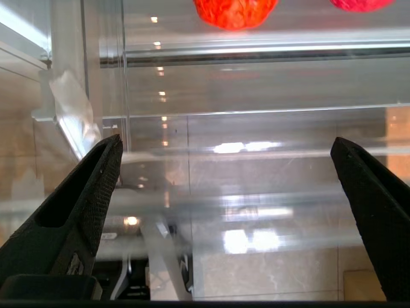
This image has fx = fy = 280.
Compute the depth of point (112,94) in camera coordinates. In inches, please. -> About 12.5 inches.
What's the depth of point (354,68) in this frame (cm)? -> Roughly 30.9 centimetres from the viewpoint.
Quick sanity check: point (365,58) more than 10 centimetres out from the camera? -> Yes.
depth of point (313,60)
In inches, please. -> Maybe 12.3 inches.
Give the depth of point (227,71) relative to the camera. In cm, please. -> 31.7 centimetres or so.
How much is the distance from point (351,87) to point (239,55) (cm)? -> Around 13.1 centimetres, point to point.
